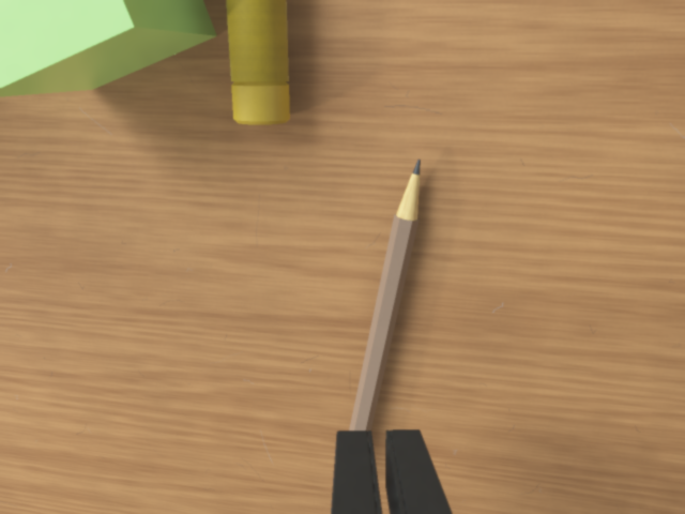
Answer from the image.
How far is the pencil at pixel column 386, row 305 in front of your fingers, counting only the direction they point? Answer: 0.046 m forward.
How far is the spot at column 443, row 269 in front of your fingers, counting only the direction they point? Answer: 0.048 m forward.
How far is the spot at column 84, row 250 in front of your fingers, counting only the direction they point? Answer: 0.073 m forward.
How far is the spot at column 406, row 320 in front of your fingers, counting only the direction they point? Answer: 0.053 m forward.
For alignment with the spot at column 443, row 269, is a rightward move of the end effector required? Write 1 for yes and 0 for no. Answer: 1
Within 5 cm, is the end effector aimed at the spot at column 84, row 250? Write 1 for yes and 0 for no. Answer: 0
